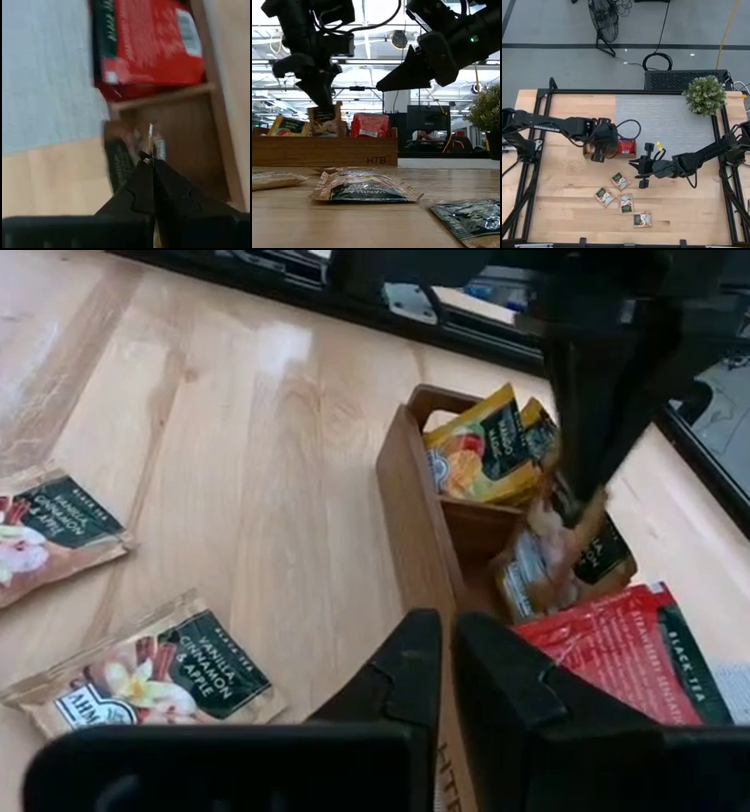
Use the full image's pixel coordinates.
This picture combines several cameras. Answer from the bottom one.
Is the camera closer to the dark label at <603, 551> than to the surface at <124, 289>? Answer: Yes.
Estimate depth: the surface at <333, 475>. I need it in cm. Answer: About 31.8cm.
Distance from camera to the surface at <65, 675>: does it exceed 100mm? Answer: Yes.
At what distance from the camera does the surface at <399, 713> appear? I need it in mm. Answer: About 61mm.
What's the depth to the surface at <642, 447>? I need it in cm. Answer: About 50.8cm.
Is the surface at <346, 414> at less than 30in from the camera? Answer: Yes.
